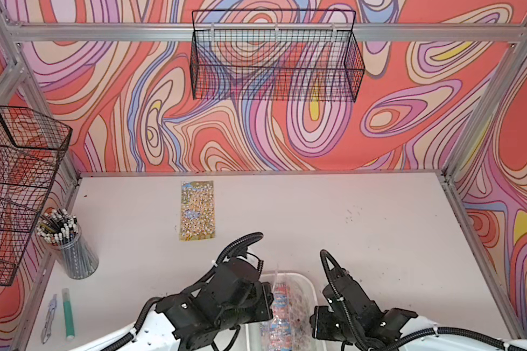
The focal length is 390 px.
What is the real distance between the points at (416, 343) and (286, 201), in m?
0.636
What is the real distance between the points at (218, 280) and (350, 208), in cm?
65.9
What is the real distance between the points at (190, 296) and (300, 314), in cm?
34.5
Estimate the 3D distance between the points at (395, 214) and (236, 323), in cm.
67.0
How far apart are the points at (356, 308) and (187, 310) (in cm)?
29.1
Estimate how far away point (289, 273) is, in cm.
93.1
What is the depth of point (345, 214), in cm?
112.6
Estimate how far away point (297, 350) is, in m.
0.809
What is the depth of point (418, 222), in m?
1.114
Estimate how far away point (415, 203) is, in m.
1.152
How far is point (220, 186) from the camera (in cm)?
120.5
